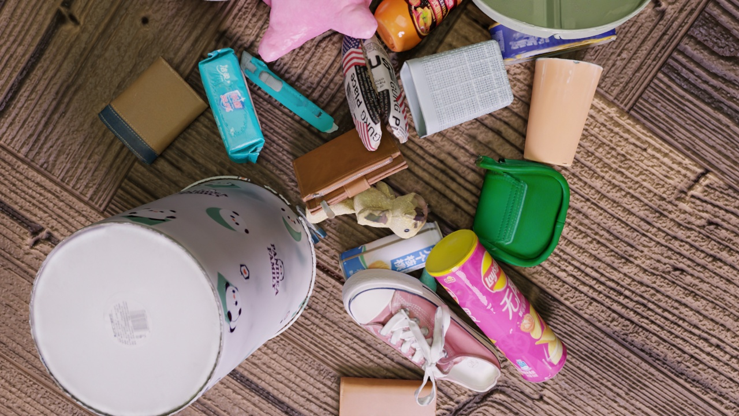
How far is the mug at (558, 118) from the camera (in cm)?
65.5
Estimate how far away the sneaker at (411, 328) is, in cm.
65.4
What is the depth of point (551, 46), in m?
0.62
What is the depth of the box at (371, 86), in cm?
63.4
